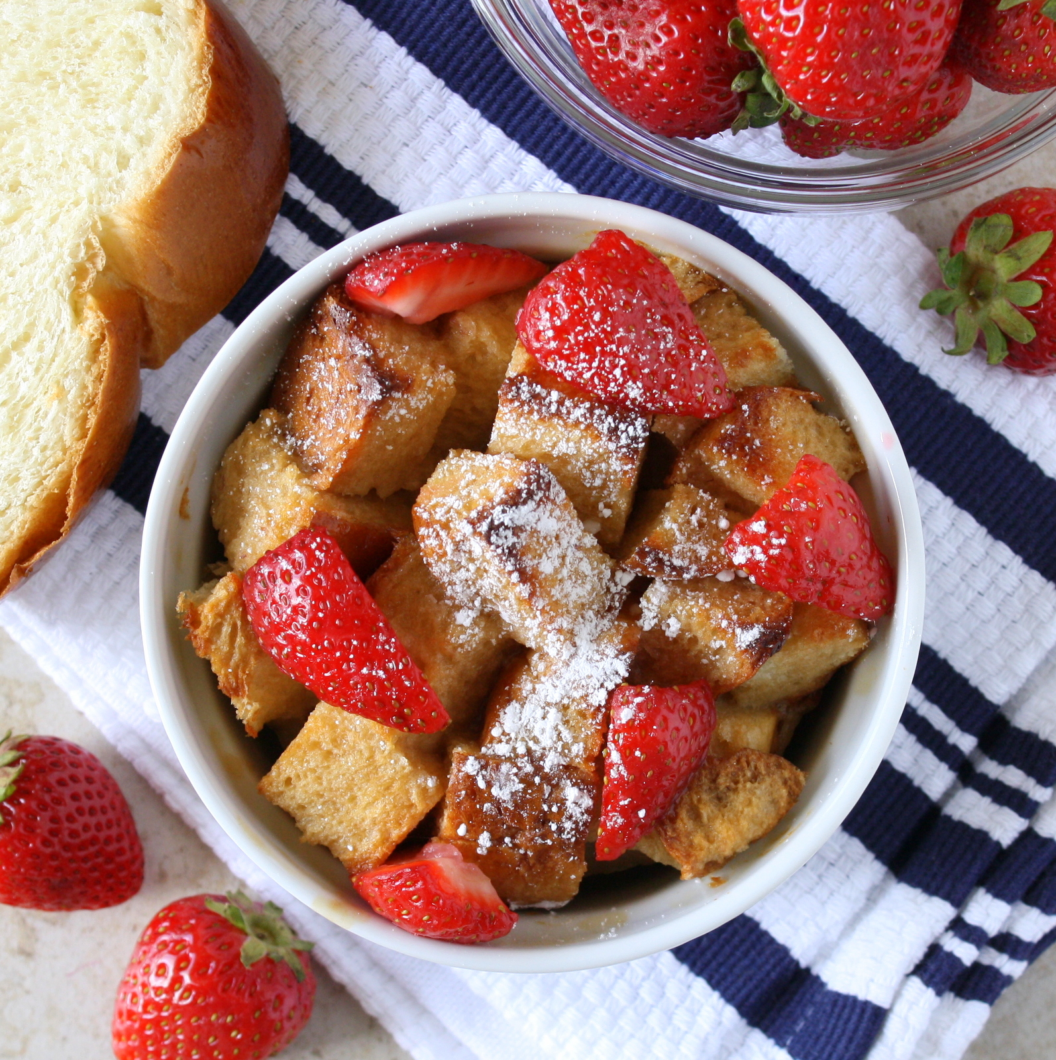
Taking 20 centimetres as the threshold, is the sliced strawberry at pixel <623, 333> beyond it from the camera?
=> Yes.
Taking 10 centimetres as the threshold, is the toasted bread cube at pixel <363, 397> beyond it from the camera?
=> Yes.
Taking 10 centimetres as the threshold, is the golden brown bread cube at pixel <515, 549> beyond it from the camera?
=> Yes.
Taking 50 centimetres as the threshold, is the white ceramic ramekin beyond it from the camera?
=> No.
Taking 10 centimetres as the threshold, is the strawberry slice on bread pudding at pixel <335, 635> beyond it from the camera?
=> Yes.
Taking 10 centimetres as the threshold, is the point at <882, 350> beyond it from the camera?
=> Yes.
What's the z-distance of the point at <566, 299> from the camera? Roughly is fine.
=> 24 centimetres.
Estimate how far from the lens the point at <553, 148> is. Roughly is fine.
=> 29 centimetres.
